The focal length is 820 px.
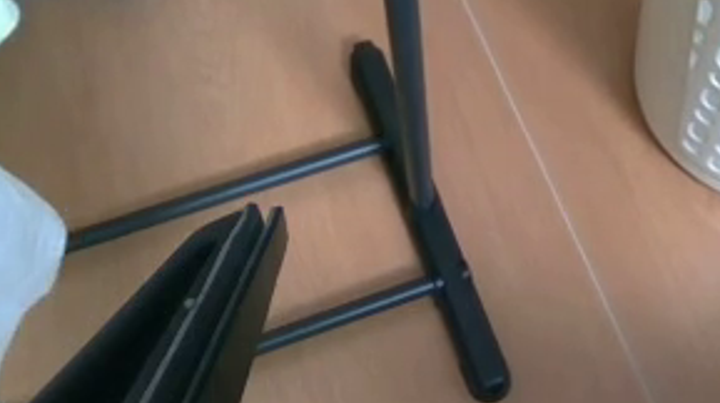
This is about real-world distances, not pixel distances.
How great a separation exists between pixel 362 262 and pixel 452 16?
1.034ft

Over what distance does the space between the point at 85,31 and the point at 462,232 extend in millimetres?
479

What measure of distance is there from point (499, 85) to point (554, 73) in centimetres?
6.4

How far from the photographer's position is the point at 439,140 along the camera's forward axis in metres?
0.89

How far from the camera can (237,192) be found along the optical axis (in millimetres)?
862

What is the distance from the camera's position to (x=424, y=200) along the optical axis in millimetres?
791

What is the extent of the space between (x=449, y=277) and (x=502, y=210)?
107mm

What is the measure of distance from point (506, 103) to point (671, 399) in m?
0.36

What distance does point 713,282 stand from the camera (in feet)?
2.57

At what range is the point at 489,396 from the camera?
2.450 ft

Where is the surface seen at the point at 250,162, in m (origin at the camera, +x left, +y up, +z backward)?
(0.110, 0.040, -0.898)

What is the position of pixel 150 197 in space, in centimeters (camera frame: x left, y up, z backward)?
(20.8, 0.3, -89.4)

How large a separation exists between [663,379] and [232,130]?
516 millimetres

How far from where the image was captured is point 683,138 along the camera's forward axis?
767 mm

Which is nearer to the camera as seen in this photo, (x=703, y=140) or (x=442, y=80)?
(x=703, y=140)

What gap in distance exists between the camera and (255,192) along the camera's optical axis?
862 mm

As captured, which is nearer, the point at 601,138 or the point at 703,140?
the point at 703,140

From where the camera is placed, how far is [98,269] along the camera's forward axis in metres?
0.86

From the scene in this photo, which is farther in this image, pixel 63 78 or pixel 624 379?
pixel 63 78

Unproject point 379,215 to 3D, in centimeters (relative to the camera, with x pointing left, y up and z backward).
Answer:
(-2.3, -1.4, -85.5)

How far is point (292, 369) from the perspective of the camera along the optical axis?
800mm
